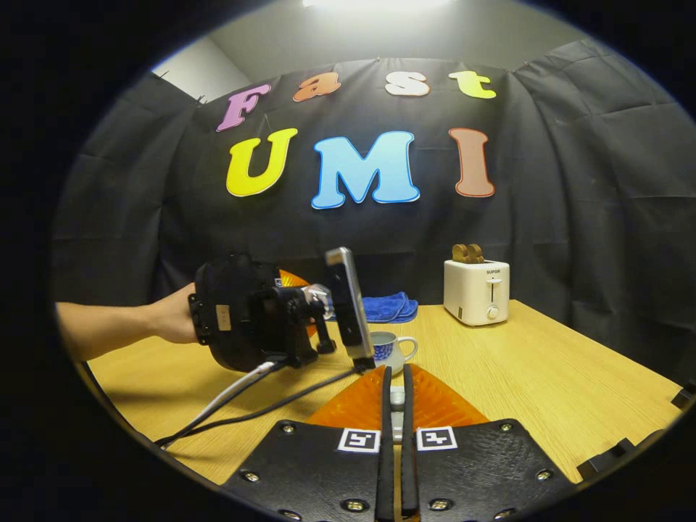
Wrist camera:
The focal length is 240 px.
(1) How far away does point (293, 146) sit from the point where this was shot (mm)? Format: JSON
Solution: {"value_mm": 772}
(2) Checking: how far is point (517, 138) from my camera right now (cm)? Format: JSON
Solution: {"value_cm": 59.4}
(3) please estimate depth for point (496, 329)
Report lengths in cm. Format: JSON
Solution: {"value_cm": 41.6}
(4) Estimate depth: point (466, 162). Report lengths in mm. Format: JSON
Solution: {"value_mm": 657}
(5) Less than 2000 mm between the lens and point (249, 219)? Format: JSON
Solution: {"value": true}
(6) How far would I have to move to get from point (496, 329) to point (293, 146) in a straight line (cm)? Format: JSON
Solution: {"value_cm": 94.1}
